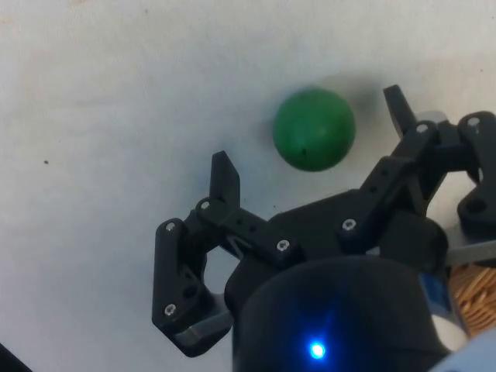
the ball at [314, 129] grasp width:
0.04 meters.
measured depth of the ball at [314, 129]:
0.23 meters.
